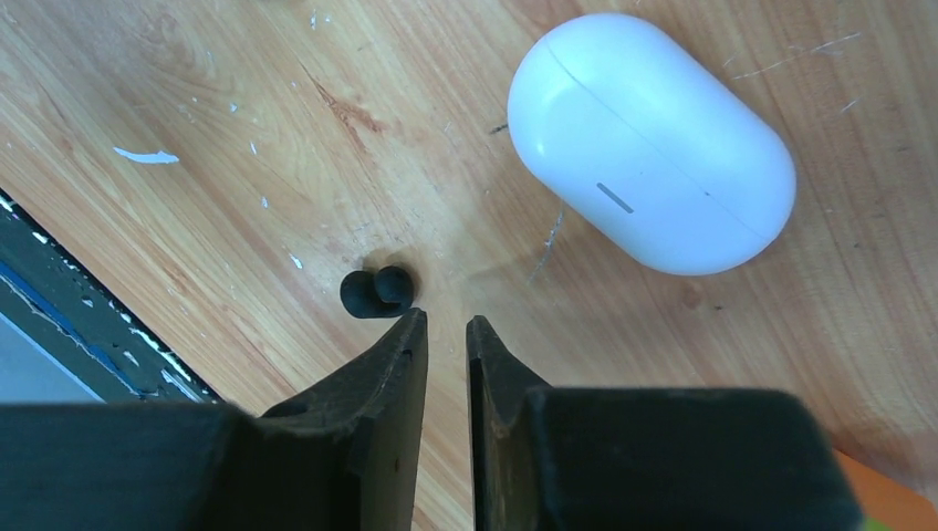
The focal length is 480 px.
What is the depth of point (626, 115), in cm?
9.2
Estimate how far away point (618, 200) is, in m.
0.102
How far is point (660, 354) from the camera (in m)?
0.150
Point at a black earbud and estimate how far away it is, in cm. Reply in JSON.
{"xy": [376, 293], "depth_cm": 17.1}
